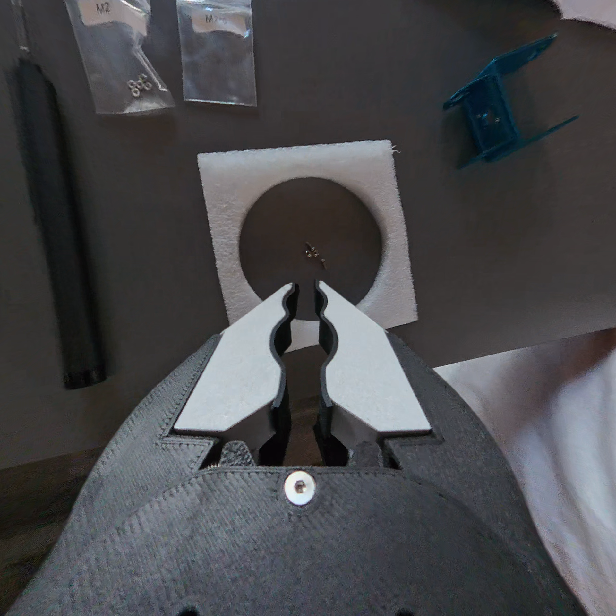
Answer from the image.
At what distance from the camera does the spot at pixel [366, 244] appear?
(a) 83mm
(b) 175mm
(b) 175mm

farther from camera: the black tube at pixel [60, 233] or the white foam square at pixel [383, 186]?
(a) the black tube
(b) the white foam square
(b) the white foam square

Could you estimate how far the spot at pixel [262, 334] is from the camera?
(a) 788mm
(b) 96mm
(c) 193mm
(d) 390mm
(b) 96mm

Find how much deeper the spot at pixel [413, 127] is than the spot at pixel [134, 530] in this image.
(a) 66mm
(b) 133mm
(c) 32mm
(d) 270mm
(b) 133mm

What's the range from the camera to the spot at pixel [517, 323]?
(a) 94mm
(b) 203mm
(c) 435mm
(b) 203mm

